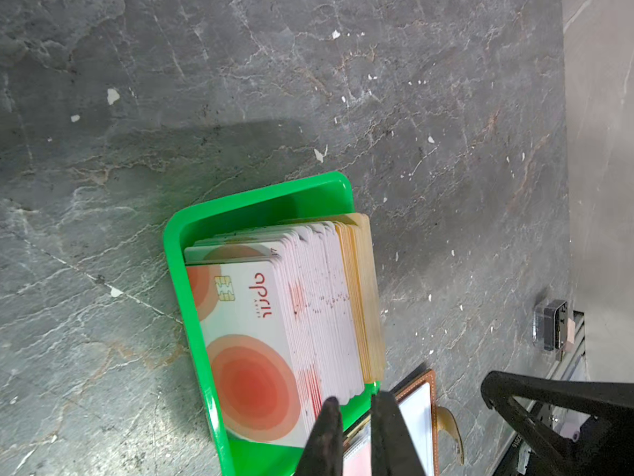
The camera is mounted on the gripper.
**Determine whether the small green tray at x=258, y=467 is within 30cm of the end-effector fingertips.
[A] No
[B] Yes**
B

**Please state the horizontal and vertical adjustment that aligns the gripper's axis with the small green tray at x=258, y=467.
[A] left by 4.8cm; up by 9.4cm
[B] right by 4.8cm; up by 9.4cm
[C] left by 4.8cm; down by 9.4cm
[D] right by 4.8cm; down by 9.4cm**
C

